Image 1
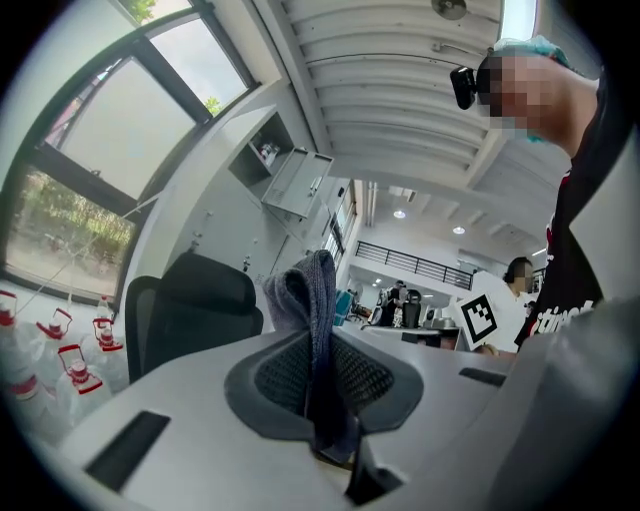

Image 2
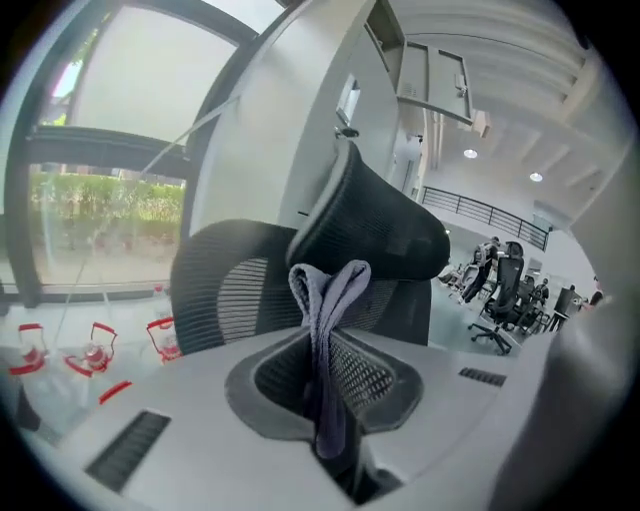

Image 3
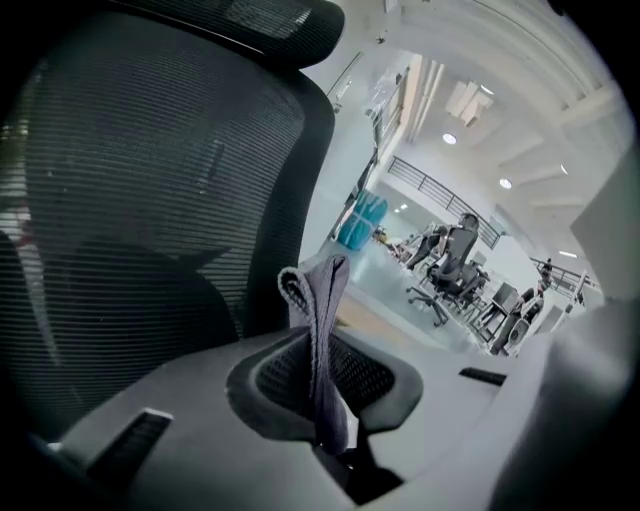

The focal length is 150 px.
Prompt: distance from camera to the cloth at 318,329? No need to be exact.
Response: 0.10 metres

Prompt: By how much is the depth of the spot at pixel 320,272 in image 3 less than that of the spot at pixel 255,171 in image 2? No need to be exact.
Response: 0.11 metres

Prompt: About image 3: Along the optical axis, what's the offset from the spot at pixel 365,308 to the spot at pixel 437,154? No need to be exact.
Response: 3.72 metres

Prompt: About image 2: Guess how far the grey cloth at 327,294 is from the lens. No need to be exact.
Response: 0.11 metres

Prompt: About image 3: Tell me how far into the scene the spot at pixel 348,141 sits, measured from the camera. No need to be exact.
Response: 0.73 metres

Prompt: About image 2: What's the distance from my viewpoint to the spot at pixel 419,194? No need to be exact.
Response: 5.55 metres

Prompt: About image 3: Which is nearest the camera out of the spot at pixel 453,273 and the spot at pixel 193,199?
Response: the spot at pixel 193,199

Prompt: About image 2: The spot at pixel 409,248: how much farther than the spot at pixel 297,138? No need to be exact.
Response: 0.10 metres

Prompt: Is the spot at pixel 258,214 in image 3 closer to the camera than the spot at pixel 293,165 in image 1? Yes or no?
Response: yes

